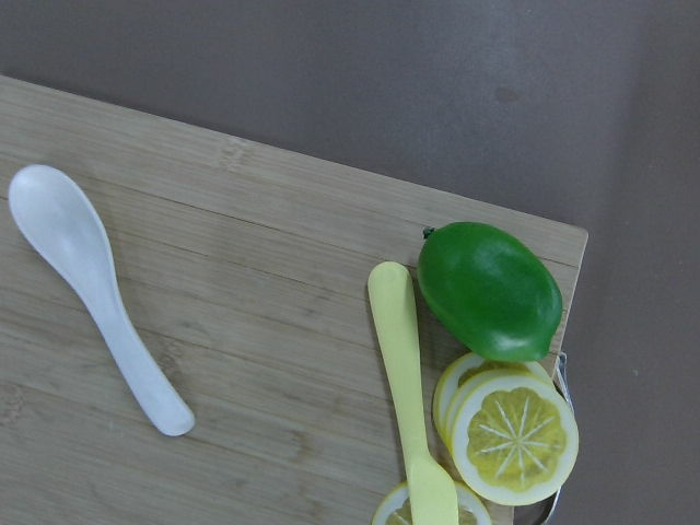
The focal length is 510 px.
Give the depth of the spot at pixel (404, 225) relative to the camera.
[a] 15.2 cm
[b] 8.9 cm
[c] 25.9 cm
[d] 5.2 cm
[c] 25.9 cm
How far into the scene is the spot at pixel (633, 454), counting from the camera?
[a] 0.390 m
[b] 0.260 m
[b] 0.260 m
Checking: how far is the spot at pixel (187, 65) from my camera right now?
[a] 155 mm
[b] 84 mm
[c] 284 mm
[c] 284 mm
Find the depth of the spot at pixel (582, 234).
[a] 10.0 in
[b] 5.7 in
[a] 10.0 in
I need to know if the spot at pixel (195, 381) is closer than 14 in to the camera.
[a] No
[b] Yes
[b] Yes
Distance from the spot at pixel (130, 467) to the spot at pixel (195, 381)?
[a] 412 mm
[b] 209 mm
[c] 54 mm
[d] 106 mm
[c] 54 mm
